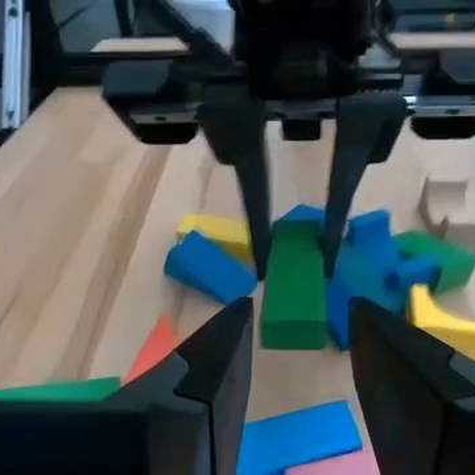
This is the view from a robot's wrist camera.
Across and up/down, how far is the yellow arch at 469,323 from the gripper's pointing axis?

right: 10.2 cm and down: 6.9 cm

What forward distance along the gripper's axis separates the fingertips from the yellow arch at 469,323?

roughly 10.7 cm

